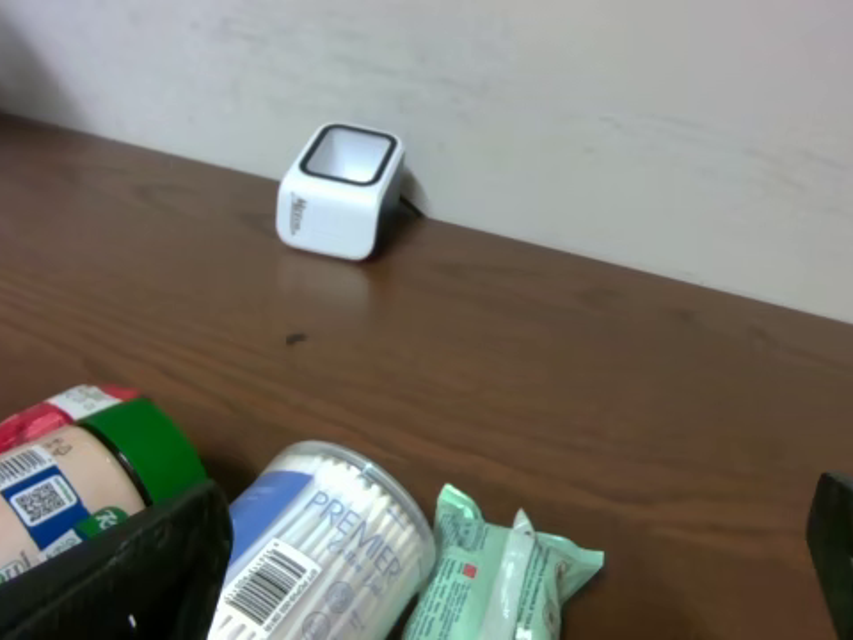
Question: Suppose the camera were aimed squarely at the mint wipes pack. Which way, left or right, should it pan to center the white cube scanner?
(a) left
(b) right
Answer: a

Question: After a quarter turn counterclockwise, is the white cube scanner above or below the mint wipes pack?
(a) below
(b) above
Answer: a

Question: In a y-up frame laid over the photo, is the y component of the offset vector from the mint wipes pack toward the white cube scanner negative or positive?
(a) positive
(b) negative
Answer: a

